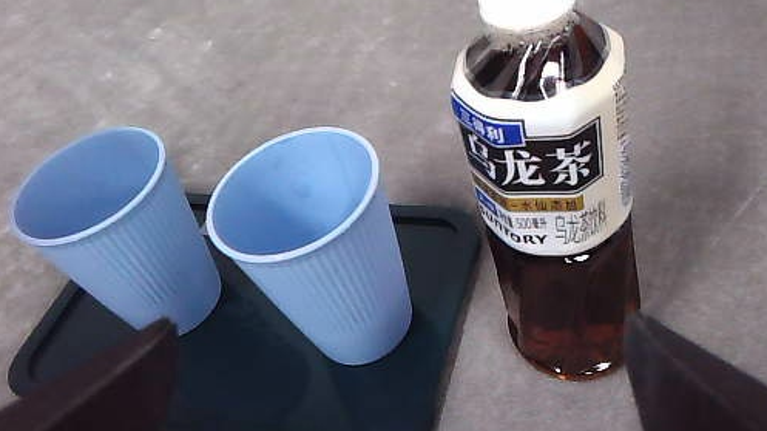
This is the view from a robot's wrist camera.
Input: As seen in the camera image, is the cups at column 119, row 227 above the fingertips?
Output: Yes
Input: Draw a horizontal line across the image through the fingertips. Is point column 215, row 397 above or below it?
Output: Below
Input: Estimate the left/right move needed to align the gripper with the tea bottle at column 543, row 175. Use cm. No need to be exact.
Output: Right by 5 cm
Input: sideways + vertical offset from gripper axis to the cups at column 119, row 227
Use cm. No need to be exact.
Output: Left by 14 cm / down by 8 cm
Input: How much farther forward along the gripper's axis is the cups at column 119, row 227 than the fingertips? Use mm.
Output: Around 203 mm
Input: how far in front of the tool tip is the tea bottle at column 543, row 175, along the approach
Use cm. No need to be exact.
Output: Around 12 cm
